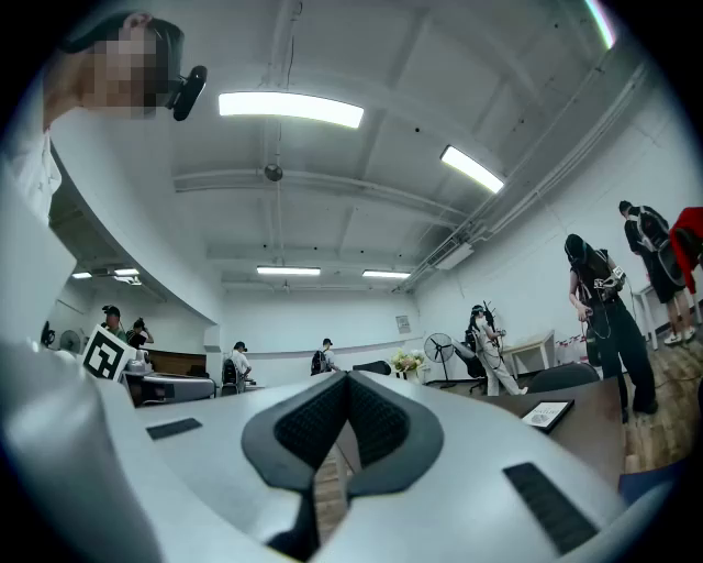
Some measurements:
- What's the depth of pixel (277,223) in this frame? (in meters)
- Close to 2.587 meters.
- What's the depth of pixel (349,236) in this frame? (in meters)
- Close to 3.224 meters.
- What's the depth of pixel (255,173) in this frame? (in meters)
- Close to 1.709 meters.
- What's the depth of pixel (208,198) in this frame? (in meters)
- Close to 1.849 meters.
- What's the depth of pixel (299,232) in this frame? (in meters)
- Close to 2.924 meters.
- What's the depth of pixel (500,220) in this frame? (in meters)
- Close to 2.145 meters.
